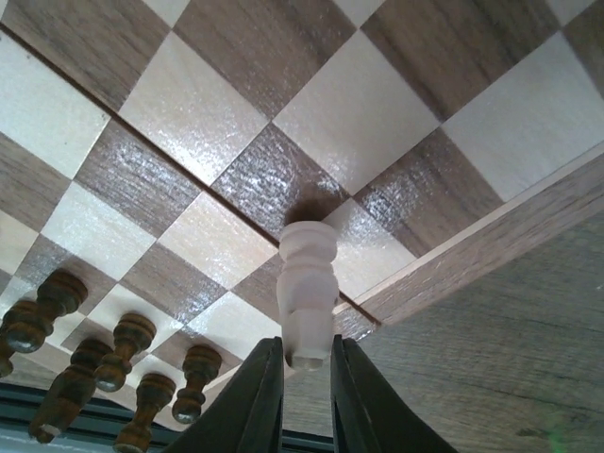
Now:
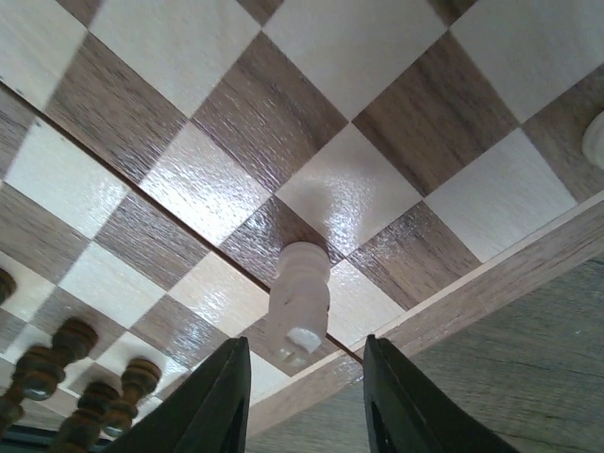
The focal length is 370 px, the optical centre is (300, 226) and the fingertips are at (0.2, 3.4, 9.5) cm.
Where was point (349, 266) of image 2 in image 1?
[356, 207]
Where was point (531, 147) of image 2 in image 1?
[572, 57]
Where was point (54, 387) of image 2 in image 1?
[42, 340]
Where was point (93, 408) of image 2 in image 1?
[86, 363]
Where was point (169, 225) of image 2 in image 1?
[155, 161]
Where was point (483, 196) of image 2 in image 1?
[510, 121]
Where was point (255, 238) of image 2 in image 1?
[251, 175]
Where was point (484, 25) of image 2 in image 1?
out of view
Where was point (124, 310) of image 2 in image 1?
[112, 261]
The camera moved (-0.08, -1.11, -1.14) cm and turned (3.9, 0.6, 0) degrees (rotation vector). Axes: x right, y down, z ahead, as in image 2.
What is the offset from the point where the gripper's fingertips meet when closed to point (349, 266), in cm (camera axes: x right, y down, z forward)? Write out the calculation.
Match in image 1: (356, 207)
Lens distortion: small
With the camera's turn undone = (356, 207) rotated by (-3.9, -0.6, 0) degrees = (352, 232)
Parallax in y = 232 − 266 = -34 px
Pixels from centre = 232 − 226 = 6 px
Depth = (focal length × move down − pixels from centre × move ahead) ÷ parallax = (370 × (-1.11) − 6 × (-1.14)) ÷ (-34) = (-410.7 − (-6.84)) ÷ (-34) = -403.86 ÷ (-34) = 11.9 cm
Right of the camera = (x − centre x) × depth ÷ focal length = (349 − 300) × 11.9 ÷ 370 = 1.6 cm
Down from the camera = (y − centre y) × depth ÷ focal length = (266 − 226) × 11.9 ÷ 370 = 1.3 cm
From the fingertips = (right, down, depth) − fingertips = (1.6, 1.3, 11.9) − (0.2, 3.4, 9.5) = (1.4, -2.1, 2.4) cm
Between the fingers? no
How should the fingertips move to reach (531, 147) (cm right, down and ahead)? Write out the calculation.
Match in image 1: (572, 57)
Lens distortion: small
With the camera's turn undone = (572, 57) rotated by (-3.9, -0.6, 0) degrees = (559, 88)
Parallax in y = 88 − 147 = -59 px
Pixels from centre = 88 − 226 = -138 px
Depth = (focal length × move down − pixels from centre × move ahead) ÷ parallax = (370 × (-1.11) − (-138) × (-1.14)) ÷ (-59) = (-410.7 − 157.32) ÷ (-59) = -568.02 ÷ (-59) = 9.6 cm
Right of the camera = (x − centre x) × depth ÷ focal length = (531 − 300) × 9.6 ÷ 370 = 6.0 cm
Down from the camera = (y − centre y) × depth ÷ focal length = (147 − 226) × 9.6 ÷ 370 = -2.0 cm
From the fingertips = (right, down, depth) − fingertips = (6.0, -2.0, 9.6) − (0.2, 3.4, 9.5) = (5.8, -5.4, 0.1) cm
Between the fingers? no
